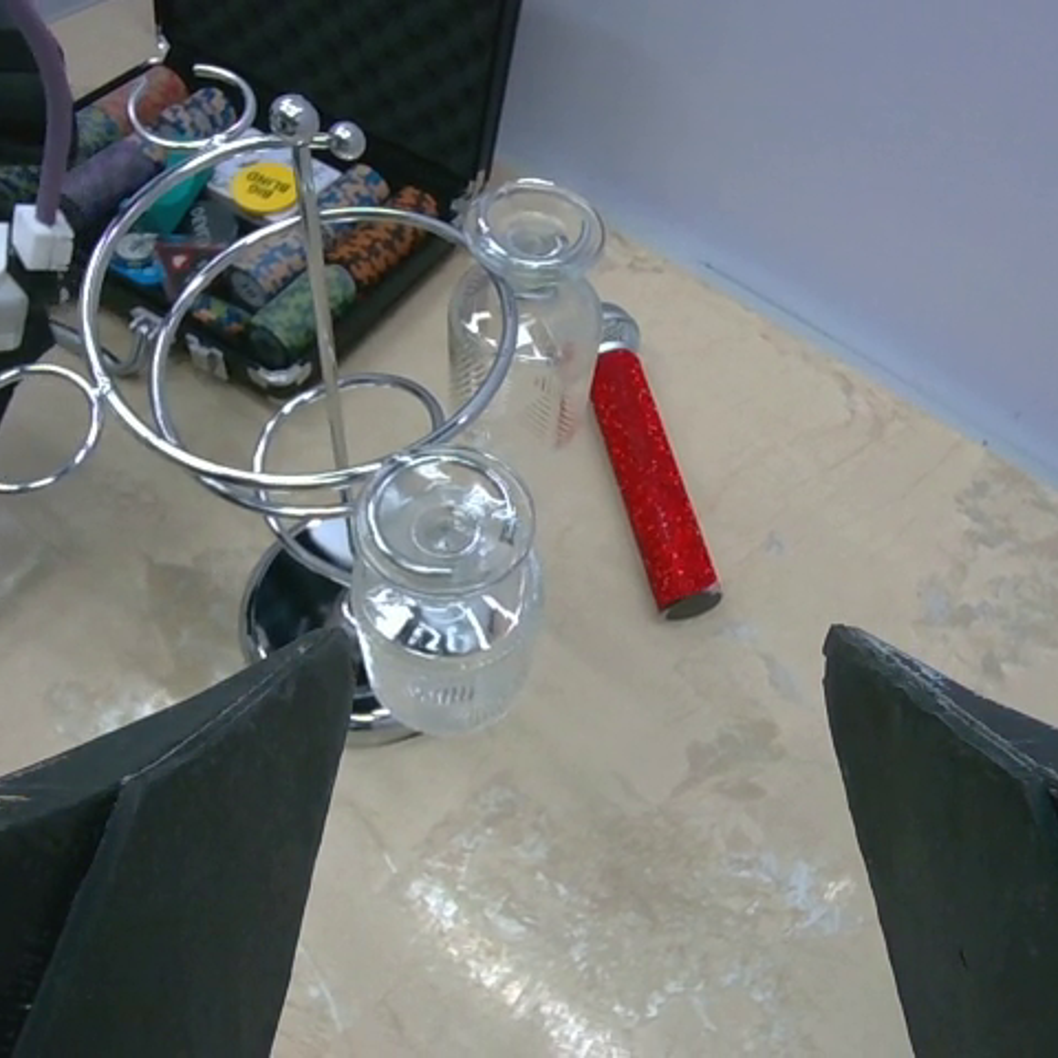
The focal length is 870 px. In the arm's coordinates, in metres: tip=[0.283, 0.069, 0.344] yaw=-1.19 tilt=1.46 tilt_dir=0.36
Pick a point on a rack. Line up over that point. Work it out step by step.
Rack: at (278, 618)
Spot straight below the gripper: (506, 948)
Gap right in the image ~ -0.134 m
Gap up in the image ~ 0.160 m
Image right, in the arm's axes = (cos(yaw), sin(yaw)) = (cos(-1.19), sin(-1.19)) = (0.372, -0.928)
Image up, in the arm's axes = (-sin(yaw), cos(yaw)) = (0.928, 0.372)
Move = gap right * image right + gap up * image up = -0.134 * (0.372, -0.928) + 0.160 * (0.928, 0.372) = (0.099, 0.184) m
Target = tip + move = (0.283, 0.069) + (0.099, 0.184) = (0.382, 0.253) m
Length of the move = sqrt(0.099**2 + 0.184**2) = 0.209 m
Already lined up (within 0.02 m)? 0.209 >= 0.02, so no
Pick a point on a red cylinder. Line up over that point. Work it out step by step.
Red cylinder: at (651, 474)
Spot straight below the gripper: (506, 948)
Gap right in the image ~ 0.074 m
Gap up in the image ~ 0.265 m
Image right, in the arm's axes = (cos(yaw), sin(yaw)) = (cos(-1.19), sin(-1.19)) = (0.372, -0.928)
Image up, in the arm's axes = (-sin(yaw), cos(yaw)) = (0.928, 0.372)
Move = gap right * image right + gap up * image up = 0.074 * (0.372, -0.928) + 0.265 * (0.928, 0.372) = (0.273, 0.030) m
Target = tip + move = (0.283, 0.069) + (0.273, 0.030) = (0.556, 0.099) m
Length of the move = sqrt(0.273**2 + 0.030**2) = 0.275 m
Already lined up (within 0.02 m)? 0.275 >= 0.02, so no
